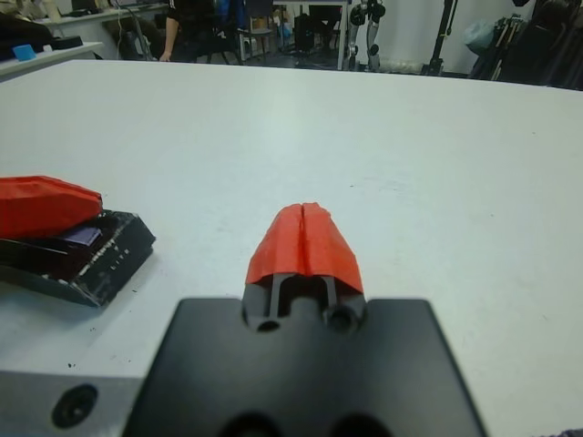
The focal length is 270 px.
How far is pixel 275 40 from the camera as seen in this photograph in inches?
132.15

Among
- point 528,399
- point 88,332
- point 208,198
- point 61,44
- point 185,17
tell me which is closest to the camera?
point 528,399

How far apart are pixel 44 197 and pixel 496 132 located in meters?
0.465

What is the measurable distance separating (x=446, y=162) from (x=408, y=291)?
0.634ft

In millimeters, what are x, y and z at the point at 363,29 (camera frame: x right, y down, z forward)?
(655, -2125, 2780)

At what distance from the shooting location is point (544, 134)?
353mm

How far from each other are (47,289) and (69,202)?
5.4cm

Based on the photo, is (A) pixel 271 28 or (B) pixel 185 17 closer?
(B) pixel 185 17

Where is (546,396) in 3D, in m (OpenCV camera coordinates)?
(0.109, 0.071, 0.117)

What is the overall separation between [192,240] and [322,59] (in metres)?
3.887

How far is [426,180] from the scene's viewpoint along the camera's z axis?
0.260 meters

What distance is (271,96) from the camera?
0.482 metres

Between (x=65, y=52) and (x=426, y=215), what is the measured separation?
48.90 inches

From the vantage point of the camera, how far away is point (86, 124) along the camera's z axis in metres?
0.389

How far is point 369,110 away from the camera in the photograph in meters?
0.426

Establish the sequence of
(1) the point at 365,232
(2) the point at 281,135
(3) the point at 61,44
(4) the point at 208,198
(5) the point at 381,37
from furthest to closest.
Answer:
(5) the point at 381,37, (3) the point at 61,44, (2) the point at 281,135, (4) the point at 208,198, (1) the point at 365,232

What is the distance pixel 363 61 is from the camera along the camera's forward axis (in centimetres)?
294.1

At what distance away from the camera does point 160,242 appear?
200 millimetres

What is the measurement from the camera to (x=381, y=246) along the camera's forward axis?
0.629 feet

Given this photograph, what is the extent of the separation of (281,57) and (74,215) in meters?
4.068

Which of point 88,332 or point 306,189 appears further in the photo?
point 306,189

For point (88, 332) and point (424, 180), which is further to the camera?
point (424, 180)

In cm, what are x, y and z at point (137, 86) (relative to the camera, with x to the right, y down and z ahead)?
(-32.9, -30.2, 54.4)
